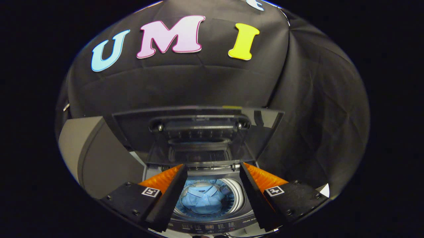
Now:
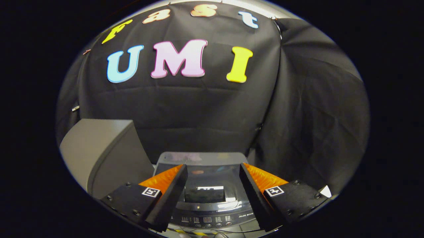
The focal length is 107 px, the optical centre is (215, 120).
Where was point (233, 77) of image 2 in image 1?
[236, 54]
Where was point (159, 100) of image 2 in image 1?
[148, 83]
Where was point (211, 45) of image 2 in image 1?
[210, 20]
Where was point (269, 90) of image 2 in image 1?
[275, 71]
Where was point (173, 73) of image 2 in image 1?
[163, 50]
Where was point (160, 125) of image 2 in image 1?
[151, 111]
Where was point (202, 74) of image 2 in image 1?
[199, 49]
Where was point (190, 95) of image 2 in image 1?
[184, 74]
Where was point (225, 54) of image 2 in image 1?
[227, 30]
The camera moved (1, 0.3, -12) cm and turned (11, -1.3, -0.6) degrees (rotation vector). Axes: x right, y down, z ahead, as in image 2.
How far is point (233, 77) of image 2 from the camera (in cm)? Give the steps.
Same point in image 1: (236, 54)
Lens distortion: too large to triangulate
Depth by eye ~ 69.0 cm
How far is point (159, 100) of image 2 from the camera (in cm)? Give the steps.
Same point in image 1: (148, 83)
Lens distortion: too large to triangulate
Depth by eye ~ 67.2 cm
